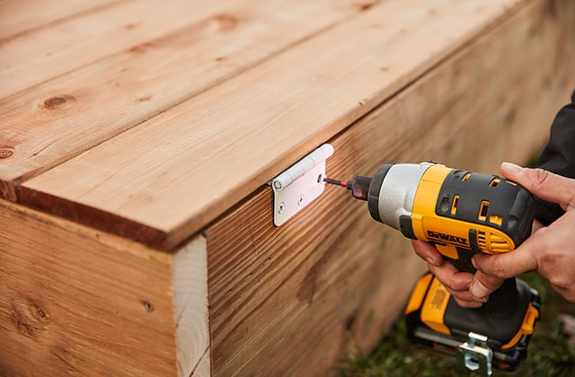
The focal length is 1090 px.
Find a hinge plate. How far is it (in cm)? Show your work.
Position in the image: (299, 184)
Opposite edges: (273, 223), (330, 144)
Apparent span = √((330 - 273)² + (223 - 144)²) = 97 px
Actual span ≈ 8.0 cm
Distance = focal length · actual span / apparent span = 1090 · 8.0 / 97 = 89.9 cm
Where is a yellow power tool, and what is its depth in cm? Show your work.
Position in the image: (457, 240)
Opposite edges: (418, 164), (509, 369)
Apparent span = √((509 - 418)² + (369 - 164)²) = 224 px
Actual span ≈ 18.2 cm
Distance = focal length · actual span / apparent span = 1090 · 18.2 / 224 = 88.6 cm
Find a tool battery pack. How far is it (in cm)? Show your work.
Position in the image: (473, 326)
Opposite edges: (405, 315), (533, 331)
Apparent span = √((533 - 405)² + (331 - 315)²) = 129 px
Actual span ≈ 12.2 cm
Distance = focal length · actual span / apparent span = 1090 · 12.2 / 129 = 103.1 cm
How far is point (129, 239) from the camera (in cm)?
79.4
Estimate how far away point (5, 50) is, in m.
1.078
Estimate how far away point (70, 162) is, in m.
0.858
